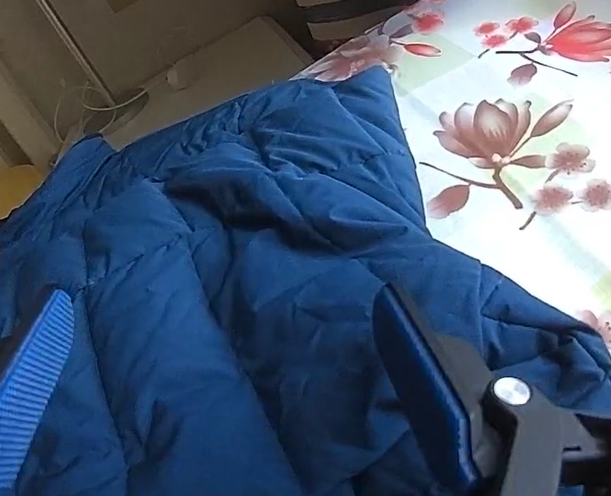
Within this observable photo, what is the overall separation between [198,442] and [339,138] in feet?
0.443

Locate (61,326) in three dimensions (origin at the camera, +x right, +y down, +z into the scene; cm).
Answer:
(-5.5, 2.0, 10.6)

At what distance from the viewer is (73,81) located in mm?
927

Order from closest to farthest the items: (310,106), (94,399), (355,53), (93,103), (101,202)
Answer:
(94,399)
(310,106)
(101,202)
(355,53)
(93,103)

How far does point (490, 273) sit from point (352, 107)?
0.125 m

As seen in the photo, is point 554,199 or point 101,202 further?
point 101,202

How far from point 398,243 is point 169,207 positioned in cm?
11.1

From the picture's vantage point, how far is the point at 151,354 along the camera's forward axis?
16.2 centimetres

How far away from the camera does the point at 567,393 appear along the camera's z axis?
115 millimetres

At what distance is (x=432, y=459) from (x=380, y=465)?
42 millimetres

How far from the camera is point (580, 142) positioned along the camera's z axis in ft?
0.663

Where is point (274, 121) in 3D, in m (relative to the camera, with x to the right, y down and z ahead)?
(-0.015, -0.062, 0.243)

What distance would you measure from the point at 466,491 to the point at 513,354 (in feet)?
0.212

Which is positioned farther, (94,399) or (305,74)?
(305,74)

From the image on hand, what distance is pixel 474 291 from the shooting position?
0.134m

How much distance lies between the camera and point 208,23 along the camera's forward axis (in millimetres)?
941

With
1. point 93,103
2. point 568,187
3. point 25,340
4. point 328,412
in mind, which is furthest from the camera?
point 93,103

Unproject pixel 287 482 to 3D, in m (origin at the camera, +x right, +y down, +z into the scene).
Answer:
(-0.003, 0.064, 0.127)

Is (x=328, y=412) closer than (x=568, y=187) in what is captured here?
Yes

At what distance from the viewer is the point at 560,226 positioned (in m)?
0.181

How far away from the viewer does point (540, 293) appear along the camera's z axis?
0.167 m

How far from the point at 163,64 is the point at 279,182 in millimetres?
887

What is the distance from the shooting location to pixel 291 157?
214mm
